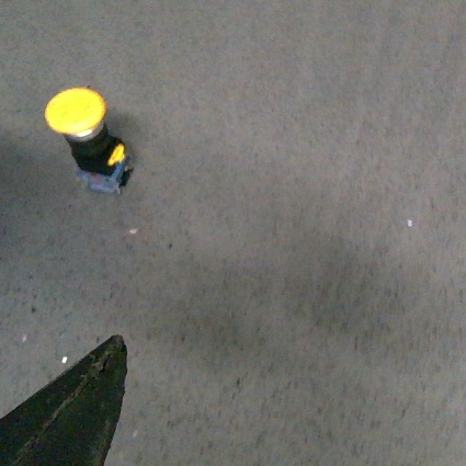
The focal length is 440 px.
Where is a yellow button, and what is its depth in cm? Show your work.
Pixel: (76, 111)
Opposite edges: (45, 111), (105, 111)
Apparent size = 105 - 45 = 60 px
Real size: about 3.8 cm
Depth = focal length * real size / apparent size = 440 * 3.8 / 60 = 27.9 cm
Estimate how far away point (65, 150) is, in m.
0.351
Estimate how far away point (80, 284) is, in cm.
29.3
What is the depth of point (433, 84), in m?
0.402
